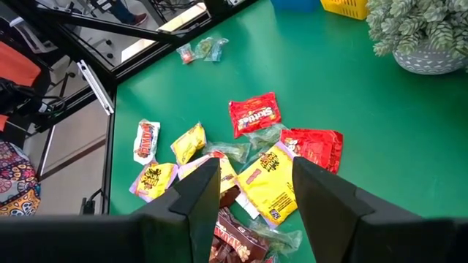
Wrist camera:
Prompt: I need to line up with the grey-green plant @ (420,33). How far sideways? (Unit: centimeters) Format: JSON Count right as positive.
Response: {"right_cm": 19.8}

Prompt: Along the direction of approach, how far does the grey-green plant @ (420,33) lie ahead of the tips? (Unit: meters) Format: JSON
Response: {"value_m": 0.193}

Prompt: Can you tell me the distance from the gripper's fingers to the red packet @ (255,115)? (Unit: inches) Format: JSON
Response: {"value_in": 11.4}

